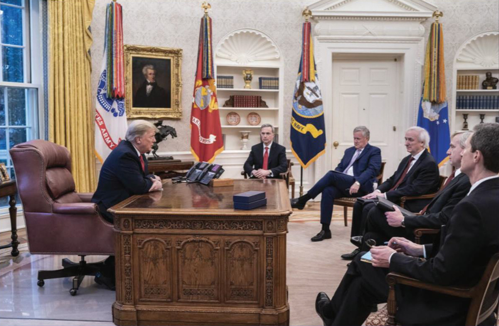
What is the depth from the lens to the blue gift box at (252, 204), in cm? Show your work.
Edge pixels: (233, 206), (266, 203)
Physical size parallel to the image plane ~ 19.8 cm
Size in pixels = sqrt((266 - 233)**2 + (206 - 203)**2) = 33 px
Focal length ~ 470 px
Distance from the camera = focal length * physical size / size in pixels = 470 * 19.8 / 33 = 282.0 cm
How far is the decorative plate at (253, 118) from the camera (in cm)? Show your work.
Edge pixels: (246, 118), (261, 118)
Physical size parallel to the image plane ~ 22.6 cm
Size in pixels = 261 - 246 = 15 px
Distance from the camera = focal length * physical size / size in pixels = 470 * 22.6 / 15 = 708.1 cm
